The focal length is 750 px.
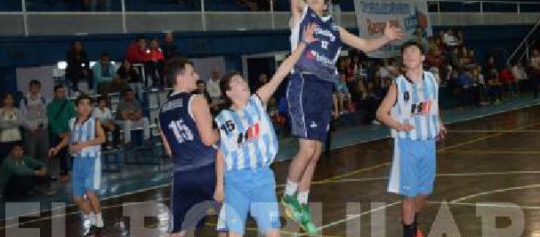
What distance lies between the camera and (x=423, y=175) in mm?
6205

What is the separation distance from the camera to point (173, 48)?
14736 millimetres

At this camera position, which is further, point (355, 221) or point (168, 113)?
point (355, 221)

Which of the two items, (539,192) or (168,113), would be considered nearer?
(168,113)

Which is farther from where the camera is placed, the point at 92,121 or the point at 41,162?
the point at 41,162

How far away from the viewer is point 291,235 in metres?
7.61

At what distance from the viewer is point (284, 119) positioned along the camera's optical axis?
54.1ft

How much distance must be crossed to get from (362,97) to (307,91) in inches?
465

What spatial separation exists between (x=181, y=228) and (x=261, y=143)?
0.95 metres

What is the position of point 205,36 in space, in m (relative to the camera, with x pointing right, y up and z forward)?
(-1.41, 1.80, 16.51)

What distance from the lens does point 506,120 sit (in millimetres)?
18094

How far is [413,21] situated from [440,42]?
149 cm

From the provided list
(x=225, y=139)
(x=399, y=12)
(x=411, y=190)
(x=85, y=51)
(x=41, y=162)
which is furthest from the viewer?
(x=399, y=12)

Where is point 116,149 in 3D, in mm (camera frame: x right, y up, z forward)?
(-2762, -550, 13463)

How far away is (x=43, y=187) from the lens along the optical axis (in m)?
11.6

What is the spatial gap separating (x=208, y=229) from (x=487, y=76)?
56.9 feet

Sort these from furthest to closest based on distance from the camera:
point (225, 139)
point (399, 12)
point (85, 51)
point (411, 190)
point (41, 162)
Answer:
point (399, 12) > point (85, 51) > point (41, 162) > point (411, 190) > point (225, 139)

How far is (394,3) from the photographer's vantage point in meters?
20.8

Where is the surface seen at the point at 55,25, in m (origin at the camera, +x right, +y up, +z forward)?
(-4.19, 1.82, 14.60)

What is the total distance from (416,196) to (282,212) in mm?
2762

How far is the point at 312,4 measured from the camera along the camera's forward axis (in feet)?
20.8

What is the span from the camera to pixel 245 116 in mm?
5086

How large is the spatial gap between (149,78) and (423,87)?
9.42 metres
